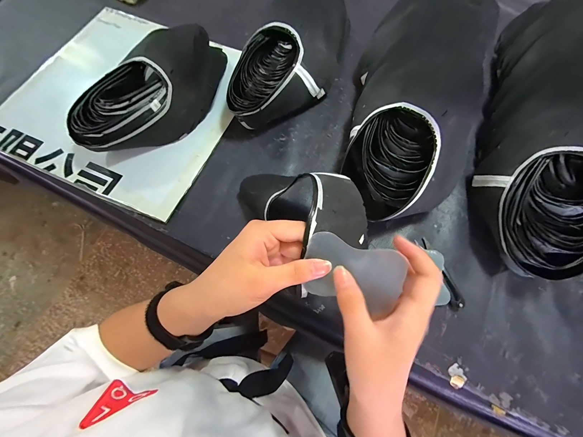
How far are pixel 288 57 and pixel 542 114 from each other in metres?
0.37

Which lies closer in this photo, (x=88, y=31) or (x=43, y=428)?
(x=43, y=428)

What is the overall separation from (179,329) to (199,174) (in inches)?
10.32

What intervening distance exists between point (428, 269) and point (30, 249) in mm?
1645

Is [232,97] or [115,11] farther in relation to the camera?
[115,11]

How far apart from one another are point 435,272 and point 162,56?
1.568 ft

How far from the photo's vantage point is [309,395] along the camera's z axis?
422mm

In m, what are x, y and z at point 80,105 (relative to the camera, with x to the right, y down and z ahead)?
(-0.316, -0.169, 0.367)

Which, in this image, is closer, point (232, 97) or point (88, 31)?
point (232, 97)

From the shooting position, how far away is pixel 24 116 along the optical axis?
469mm

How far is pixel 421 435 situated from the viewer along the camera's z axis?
0.89 meters

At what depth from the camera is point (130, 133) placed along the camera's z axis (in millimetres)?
375

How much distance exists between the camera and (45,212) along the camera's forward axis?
117.8 centimetres

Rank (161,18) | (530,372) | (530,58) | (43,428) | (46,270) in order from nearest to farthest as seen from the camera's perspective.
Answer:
(43,428) → (530,372) → (530,58) → (161,18) → (46,270)

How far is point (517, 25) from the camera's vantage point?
1.577 ft

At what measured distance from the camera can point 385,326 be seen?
0.19 meters

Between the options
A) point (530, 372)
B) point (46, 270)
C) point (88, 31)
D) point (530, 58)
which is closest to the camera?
point (530, 372)

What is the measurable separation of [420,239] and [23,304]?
1.59 m

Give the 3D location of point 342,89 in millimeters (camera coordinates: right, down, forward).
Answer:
(97, -244, 465)

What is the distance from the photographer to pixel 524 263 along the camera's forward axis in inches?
12.40

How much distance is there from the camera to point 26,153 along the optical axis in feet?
1.40

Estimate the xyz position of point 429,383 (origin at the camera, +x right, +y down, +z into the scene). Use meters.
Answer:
(0.219, 0.261, 0.388)

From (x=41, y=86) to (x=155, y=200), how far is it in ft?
1.21
